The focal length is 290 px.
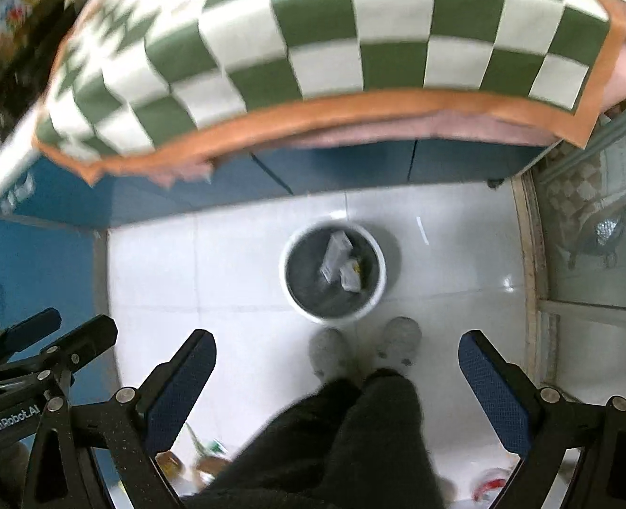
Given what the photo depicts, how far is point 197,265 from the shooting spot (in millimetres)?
1071

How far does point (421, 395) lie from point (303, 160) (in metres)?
0.81

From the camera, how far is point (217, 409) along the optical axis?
1.02 meters

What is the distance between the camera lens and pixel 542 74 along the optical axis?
0.21 meters

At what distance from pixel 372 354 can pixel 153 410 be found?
90.2 cm

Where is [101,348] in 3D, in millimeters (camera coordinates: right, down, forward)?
(-116, 51, 122)

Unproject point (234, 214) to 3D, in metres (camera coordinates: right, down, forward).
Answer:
(-0.290, -0.145, 1.046)

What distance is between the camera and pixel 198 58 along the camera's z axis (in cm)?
23.8

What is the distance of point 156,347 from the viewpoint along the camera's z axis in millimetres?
1102

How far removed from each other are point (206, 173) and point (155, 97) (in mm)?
178

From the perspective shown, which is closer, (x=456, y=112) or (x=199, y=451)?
(x=456, y=112)

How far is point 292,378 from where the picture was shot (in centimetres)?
95.3

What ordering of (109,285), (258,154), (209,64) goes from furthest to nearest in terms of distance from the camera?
1. (109,285)
2. (258,154)
3. (209,64)

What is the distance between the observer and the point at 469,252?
0.84m

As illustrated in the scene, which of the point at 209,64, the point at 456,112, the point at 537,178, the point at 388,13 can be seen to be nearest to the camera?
the point at 388,13

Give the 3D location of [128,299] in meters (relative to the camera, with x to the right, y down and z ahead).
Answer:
(-0.867, 0.211, 1.157)

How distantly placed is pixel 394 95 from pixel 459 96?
0.276ft

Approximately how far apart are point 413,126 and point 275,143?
0.20 metres

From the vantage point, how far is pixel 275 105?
32.9cm

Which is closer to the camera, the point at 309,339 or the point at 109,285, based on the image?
the point at 309,339

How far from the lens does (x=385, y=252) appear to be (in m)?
0.91

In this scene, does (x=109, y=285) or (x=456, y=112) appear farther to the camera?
(x=109, y=285)

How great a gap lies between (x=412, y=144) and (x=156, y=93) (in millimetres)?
472
